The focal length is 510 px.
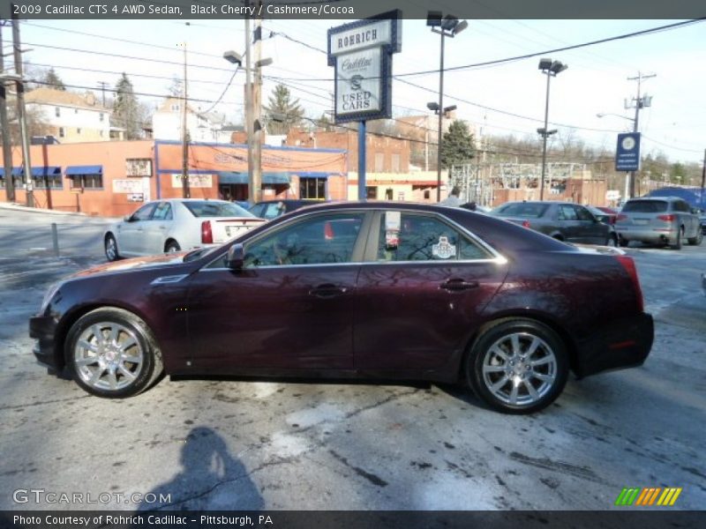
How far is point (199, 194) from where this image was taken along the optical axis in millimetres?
33812

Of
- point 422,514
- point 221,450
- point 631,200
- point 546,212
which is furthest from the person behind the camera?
point 631,200

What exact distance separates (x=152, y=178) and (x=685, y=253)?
1131 inches

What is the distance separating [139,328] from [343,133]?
54702mm

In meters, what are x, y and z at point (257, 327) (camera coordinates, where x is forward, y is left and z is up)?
(3.81, 0.71, -0.47)

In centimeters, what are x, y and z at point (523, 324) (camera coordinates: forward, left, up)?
(371, -124, -44)

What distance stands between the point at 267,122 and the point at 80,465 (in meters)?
66.9

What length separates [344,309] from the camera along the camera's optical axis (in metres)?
3.74

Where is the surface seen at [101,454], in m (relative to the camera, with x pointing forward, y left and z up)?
(3.17, 1.55, -1.17)

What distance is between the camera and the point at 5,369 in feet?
15.2

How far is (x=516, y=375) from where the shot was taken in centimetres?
378

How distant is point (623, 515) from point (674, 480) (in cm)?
56

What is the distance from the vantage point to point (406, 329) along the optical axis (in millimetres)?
3732

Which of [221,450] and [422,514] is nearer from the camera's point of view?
[422,514]

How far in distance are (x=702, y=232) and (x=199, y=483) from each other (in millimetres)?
28752

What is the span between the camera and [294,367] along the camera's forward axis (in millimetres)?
3848

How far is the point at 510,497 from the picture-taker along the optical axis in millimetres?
2779

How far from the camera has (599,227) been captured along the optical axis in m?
13.1

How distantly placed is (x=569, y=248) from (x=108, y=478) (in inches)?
138

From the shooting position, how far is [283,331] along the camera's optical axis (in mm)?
3783

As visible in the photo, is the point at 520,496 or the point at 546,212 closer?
the point at 520,496

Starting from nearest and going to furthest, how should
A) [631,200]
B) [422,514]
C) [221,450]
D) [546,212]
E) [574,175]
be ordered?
[422,514]
[221,450]
[546,212]
[631,200]
[574,175]

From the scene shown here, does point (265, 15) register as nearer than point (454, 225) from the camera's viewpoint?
No
